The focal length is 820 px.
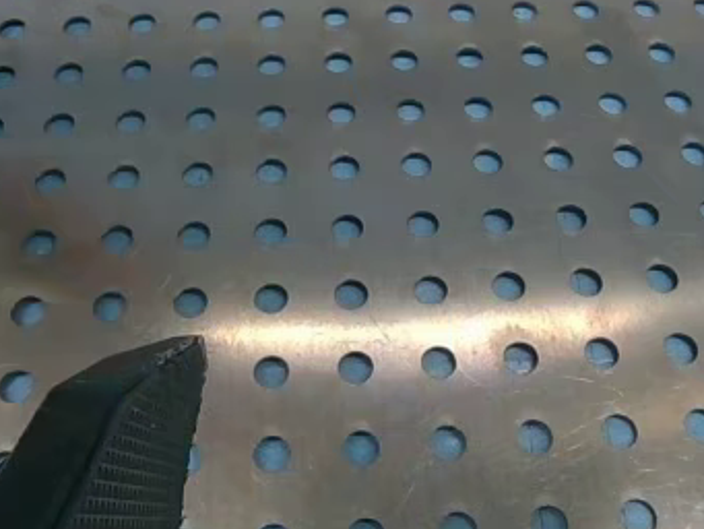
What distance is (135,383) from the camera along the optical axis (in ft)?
0.266

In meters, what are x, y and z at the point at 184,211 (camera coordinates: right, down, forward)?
(-0.037, -0.011, 0.180)

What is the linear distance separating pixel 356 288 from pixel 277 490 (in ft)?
0.149

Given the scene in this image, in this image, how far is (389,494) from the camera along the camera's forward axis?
0.482 feet

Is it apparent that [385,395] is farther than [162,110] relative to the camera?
No

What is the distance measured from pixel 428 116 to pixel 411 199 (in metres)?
0.025

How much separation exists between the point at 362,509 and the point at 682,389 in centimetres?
6.6

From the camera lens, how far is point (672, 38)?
209mm

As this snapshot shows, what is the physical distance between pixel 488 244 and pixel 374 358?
0.119 ft

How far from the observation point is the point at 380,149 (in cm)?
18.9

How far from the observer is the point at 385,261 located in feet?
0.566

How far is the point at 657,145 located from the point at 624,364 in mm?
59

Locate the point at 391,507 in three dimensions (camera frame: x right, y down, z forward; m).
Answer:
(0.007, 0.043, 0.146)

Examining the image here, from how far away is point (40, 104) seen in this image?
0.197 meters

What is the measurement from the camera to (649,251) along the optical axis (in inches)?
6.86

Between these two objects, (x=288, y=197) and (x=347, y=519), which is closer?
(x=347, y=519)

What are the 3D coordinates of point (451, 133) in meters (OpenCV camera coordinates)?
(0.023, -0.031, 0.191)

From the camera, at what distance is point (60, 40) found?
0.208 meters

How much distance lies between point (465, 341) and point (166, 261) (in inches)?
2.55

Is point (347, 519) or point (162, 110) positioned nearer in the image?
point (347, 519)

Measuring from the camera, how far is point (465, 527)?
14.4 cm
